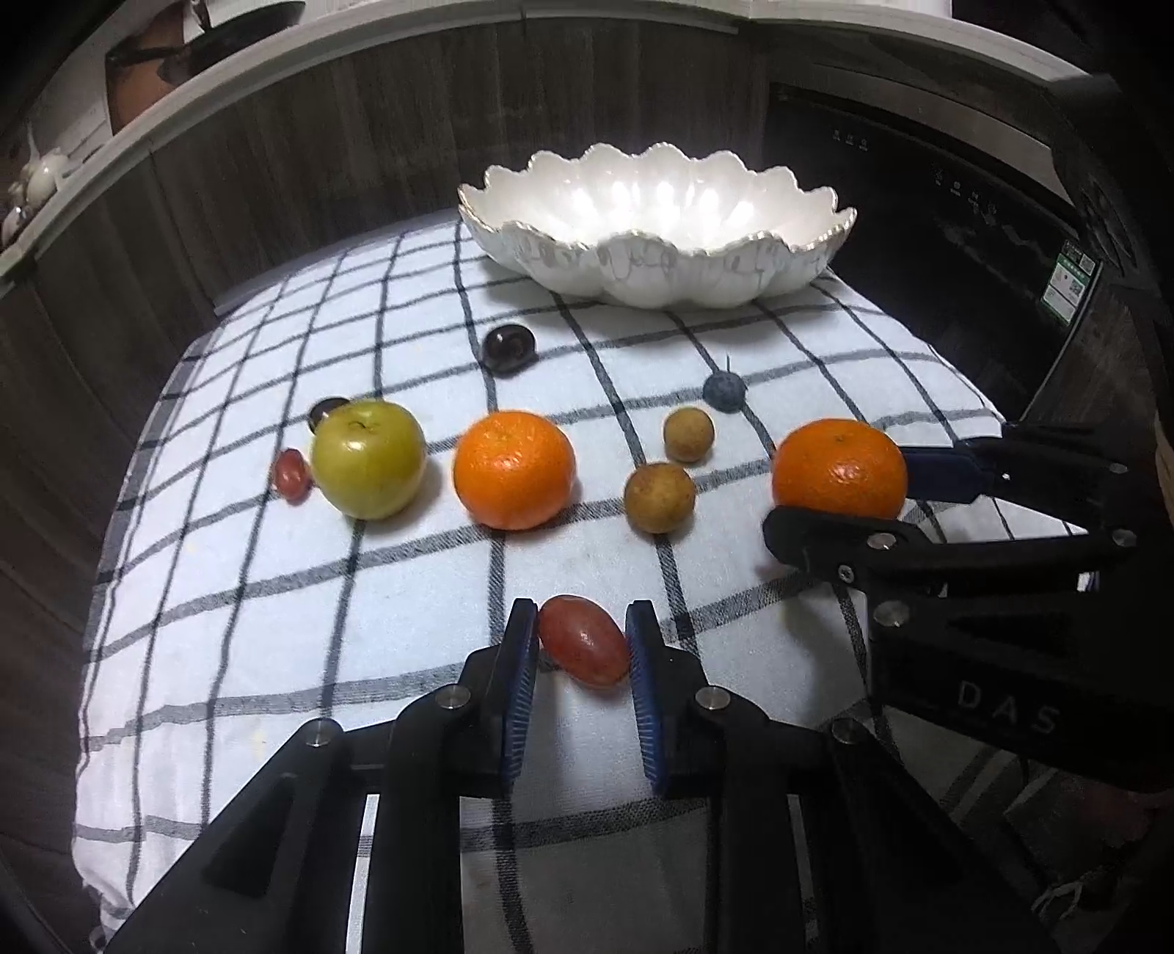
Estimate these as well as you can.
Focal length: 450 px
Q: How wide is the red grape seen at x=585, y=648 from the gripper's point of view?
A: about 2.0 centimeters
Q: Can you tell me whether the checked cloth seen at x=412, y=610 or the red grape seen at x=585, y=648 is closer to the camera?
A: the red grape
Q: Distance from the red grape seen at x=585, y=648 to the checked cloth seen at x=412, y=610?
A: about 7.4 centimeters
